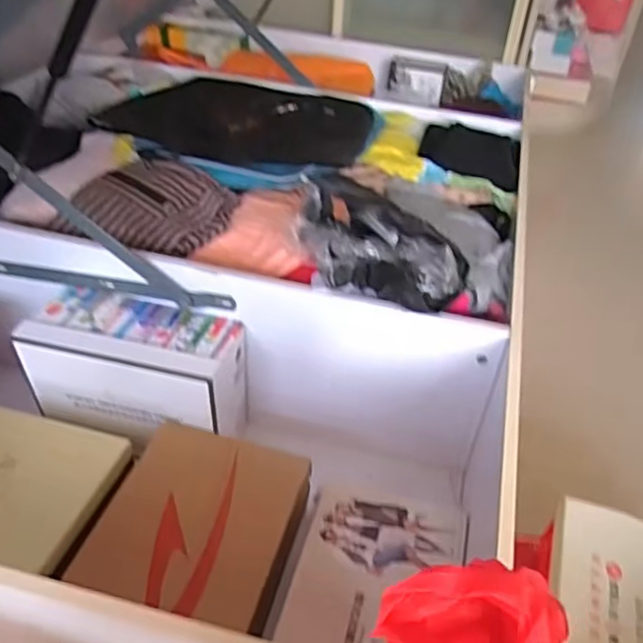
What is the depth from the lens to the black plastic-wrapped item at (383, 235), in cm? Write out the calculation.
Opposite edges: (300, 225), (469, 268)
True span across the line of sight ≈ 23.9 cm
Span in the image = √((469 - 300)² + (268 - 225)²) = 174 px
Focal length ≈ 610 px
Distance = focal length × true span / span in the image = 610 × 23.9 / 174 = 83.8 cm
